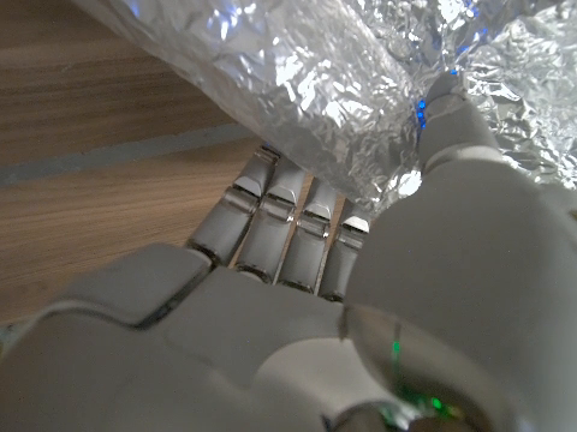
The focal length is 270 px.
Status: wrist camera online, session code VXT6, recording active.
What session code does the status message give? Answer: VXT6
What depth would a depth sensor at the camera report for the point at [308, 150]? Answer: Estimated at 9.7 centimeters.
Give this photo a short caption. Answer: Robot hand with crumpled silver foil
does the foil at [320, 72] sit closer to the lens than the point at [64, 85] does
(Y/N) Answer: Y
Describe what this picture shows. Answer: A grey robotic hand touches a crumpled sheet of silver foil over a brown wood-grain surface.
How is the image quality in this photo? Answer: The picture is a little soft and grainy, with bright glare on the shiny areas.
